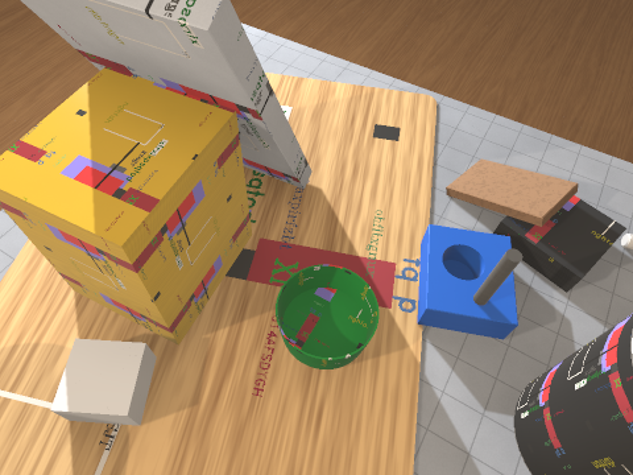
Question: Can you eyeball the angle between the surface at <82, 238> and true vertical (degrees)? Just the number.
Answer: 0

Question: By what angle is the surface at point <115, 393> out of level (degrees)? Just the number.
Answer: 0

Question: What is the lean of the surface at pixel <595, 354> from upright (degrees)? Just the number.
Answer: 1

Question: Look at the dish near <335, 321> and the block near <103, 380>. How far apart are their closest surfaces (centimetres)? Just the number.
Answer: 7.2

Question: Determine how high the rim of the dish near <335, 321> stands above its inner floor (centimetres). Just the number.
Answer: 2.3

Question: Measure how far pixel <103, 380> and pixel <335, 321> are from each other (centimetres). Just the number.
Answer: 13.3

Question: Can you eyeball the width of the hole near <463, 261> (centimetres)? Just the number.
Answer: 2.5

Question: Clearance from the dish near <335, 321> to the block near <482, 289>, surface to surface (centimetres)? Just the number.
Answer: 2.8

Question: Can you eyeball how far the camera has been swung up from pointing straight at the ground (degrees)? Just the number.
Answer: 34

